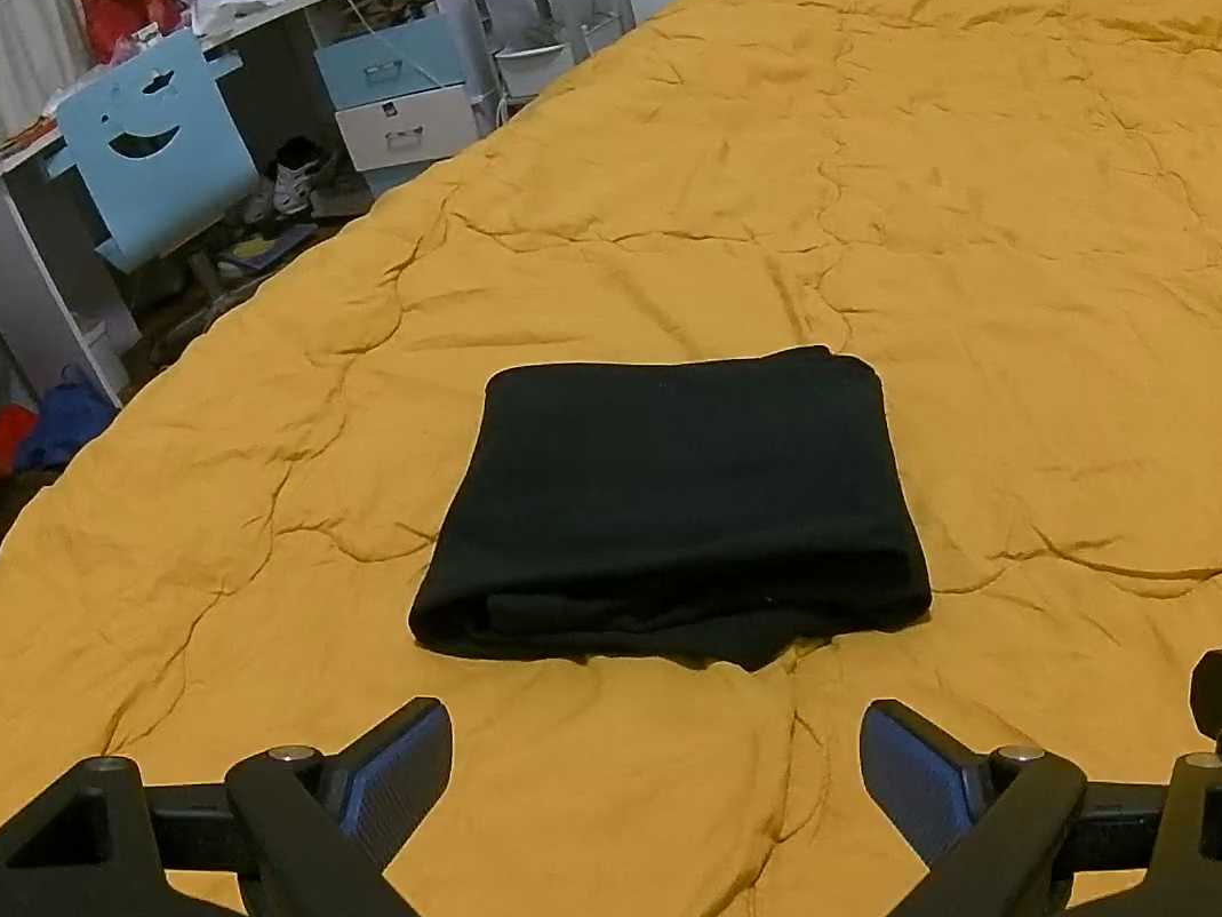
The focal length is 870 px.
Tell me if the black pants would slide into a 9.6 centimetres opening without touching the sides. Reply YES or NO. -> NO
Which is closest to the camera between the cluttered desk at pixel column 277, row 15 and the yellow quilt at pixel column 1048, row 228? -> the yellow quilt
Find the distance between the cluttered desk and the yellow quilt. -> approx. 190.6 centimetres
